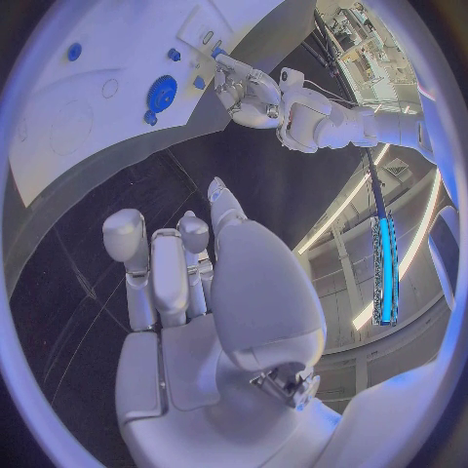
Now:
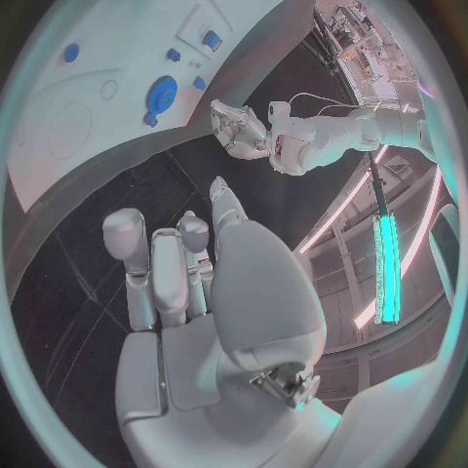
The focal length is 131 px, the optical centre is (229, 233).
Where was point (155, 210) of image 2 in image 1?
[154, 208]
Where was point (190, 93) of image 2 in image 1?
[190, 92]
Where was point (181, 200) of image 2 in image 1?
[181, 199]
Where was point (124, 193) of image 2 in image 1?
[123, 191]
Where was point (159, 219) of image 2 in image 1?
[158, 217]
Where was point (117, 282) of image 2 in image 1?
[116, 278]
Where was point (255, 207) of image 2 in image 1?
[255, 207]
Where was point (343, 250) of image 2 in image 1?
[342, 251]
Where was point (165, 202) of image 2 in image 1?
[164, 200]
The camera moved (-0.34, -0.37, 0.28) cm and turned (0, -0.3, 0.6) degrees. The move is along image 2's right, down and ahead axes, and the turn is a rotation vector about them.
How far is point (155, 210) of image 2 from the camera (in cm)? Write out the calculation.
In image 1: (154, 208)
Lens distortion: too large to triangulate
Estimated depth: about 74.4 cm
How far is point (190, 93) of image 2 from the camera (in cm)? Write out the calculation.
In image 1: (190, 92)
Lens distortion: too large to triangulate
Estimated depth: about 22.9 cm
